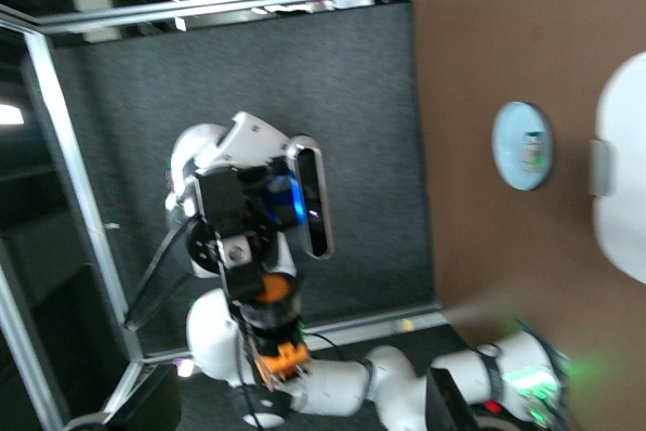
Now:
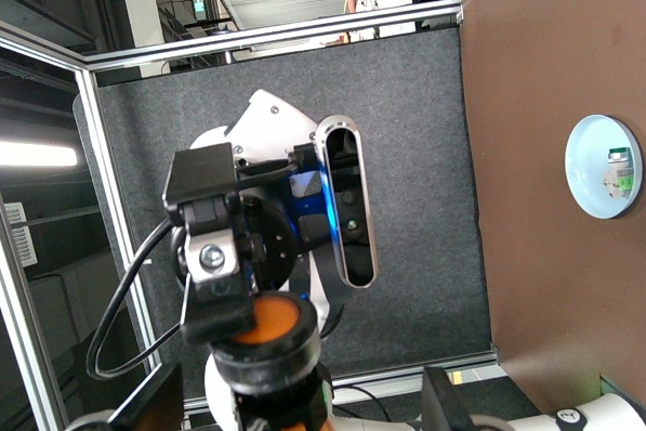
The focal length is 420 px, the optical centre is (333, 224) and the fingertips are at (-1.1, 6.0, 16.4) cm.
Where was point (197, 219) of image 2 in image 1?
[223, 229]
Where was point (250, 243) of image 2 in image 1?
[254, 240]
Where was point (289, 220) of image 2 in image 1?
[267, 211]
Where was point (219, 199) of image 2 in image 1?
[235, 216]
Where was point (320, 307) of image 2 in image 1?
[290, 270]
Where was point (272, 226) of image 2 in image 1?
[257, 218]
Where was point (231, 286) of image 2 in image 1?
[247, 269]
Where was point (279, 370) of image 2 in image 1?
[279, 315]
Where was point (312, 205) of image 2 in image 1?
[283, 199]
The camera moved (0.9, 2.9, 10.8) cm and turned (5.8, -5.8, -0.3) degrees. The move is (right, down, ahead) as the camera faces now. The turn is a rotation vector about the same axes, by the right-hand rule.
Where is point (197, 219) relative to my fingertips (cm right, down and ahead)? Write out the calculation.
Same point in image 1: (223, 229)
Lens distortion: small
Without the rotation = (223, 229) rotated by (-5.8, 5.8, 0.3) degrees = (267, 271)
Parallax in x = 267 − 197 = 70 px
Pixels from centre = 267 − 333 = -66 px
Depth = (focal length × move right − pixels from centre × move ahead) ÷ parallax = (420 × 0.9 − (-66) × 10.8) ÷ 70 = (378 − (-712.8)) ÷ 70 = 1090.8 ÷ 70 = 15.6 cm
Right of the camera = (x − centre x) × depth ÷ focal length = (197 − 333) × 15.6 ÷ 420 = -5.1 cm
Down from the camera = (y − centre y) × depth ÷ focal length = (219 − 224) × 15.6 ÷ 420 = -0.2 cm
Offset = (right, down, depth) − fingertips = (-5.1, -0.2, 15.6) − (-1.1, 6.0, 16.4) = (-4.0, -6.2, -0.8) cm
Between the fingers? no
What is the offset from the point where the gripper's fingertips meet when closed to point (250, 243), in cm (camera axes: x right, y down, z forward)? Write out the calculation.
Same point in image 1: (254, 240)
Lens distortion: small
Without the rotation = (254, 240) rotated by (-5.8, 5.8, 0.3) degrees = (297, 282)
Parallax in x = 297 − 250 = 47 px
Pixels from centre = 297 − 333 = -36 px
Depth = (focal length × move right − pixels from centre × move ahead) ÷ parallax = (420 × 0.9 − (-36) × 10.8) ÷ 47 = (378 − (-388.8)) ÷ 47 = 766.8 ÷ 47 = 16.3 cm
Right of the camera = (x − centre x) × depth ÷ focal length = (250 − 333) × 16.3 ÷ 420 = -3.2 cm
Down from the camera = (y − centre y) × depth ÷ focal length = (243 − 224) × 16.3 ÷ 420 = 0.7 cm
Offset = (right, down, depth) − fingertips = (-3.2, 0.7, 16.3) − (-1.1, 6.0, 16.4) = (-2.1, -5.3, -0.1) cm
Between the fingers? no
